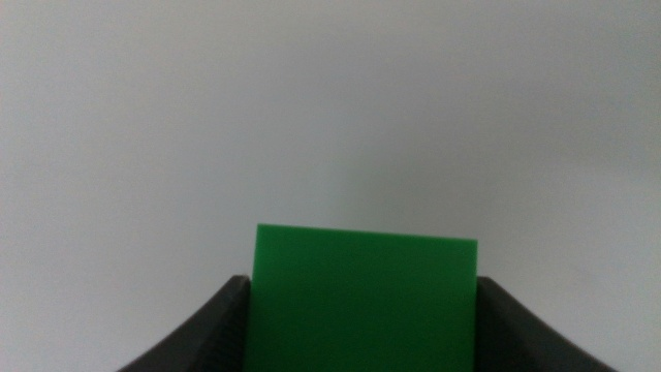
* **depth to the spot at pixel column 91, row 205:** 7 inches.
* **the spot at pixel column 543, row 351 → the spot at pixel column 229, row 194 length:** 5 inches.
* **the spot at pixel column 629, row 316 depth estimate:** 7 inches.
